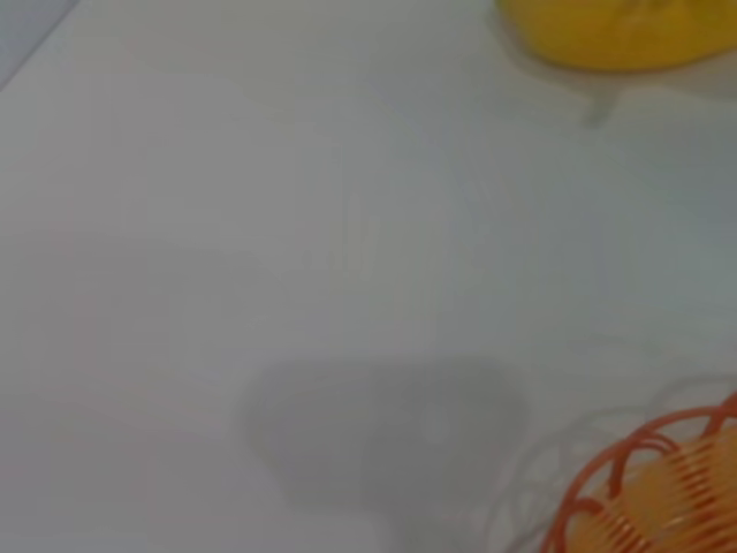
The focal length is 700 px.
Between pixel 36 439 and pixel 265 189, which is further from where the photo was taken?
pixel 265 189

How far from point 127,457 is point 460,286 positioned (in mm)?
153

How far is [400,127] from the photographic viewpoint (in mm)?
364

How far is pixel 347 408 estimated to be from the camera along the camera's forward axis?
27.8 centimetres

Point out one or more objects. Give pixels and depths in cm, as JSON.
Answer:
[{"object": "banana", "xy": [610, 28], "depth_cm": 34.3}]

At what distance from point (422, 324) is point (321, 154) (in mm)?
115

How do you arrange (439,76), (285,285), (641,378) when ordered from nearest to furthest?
(641,378) → (285,285) → (439,76)

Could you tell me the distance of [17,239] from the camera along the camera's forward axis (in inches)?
13.93

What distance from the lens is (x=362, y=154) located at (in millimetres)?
357

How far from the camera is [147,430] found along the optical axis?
28.4 cm

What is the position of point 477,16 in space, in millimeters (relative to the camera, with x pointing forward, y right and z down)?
(407, 67, -152)

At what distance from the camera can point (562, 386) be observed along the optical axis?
0.271m

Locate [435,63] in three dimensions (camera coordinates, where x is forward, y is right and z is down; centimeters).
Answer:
(38.9, 4.1, -11.9)

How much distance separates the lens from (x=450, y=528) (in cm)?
24.6

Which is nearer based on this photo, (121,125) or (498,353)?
(498,353)

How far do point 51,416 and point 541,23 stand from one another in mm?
295

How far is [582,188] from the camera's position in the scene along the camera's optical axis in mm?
326

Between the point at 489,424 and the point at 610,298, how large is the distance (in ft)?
0.248
